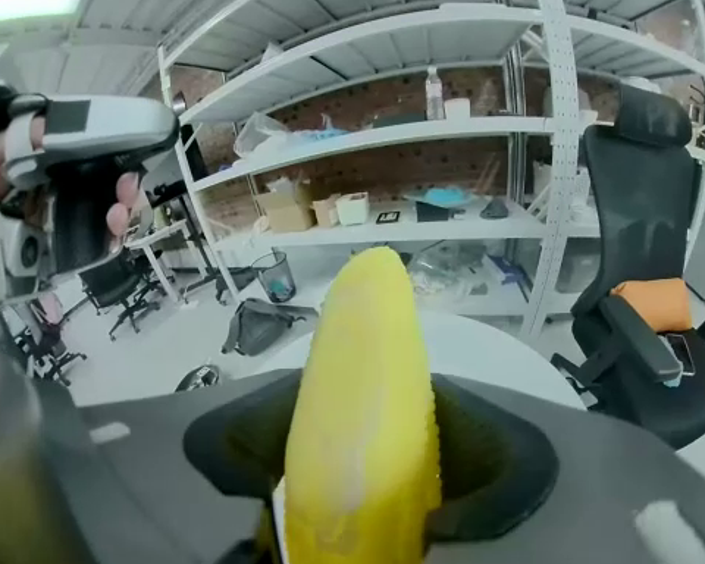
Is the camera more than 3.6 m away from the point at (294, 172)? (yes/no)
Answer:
No
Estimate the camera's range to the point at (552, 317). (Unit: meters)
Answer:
It's roughly 0.954 m from the lens.
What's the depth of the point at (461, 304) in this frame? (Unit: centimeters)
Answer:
I'd estimate 102.2 cm.
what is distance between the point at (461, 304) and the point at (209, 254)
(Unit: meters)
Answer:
Just about 2.534 m.
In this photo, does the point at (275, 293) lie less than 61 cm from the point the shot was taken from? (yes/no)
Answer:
No
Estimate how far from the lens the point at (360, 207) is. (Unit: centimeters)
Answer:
The point at (360, 207) sits about 100.4 cm away.
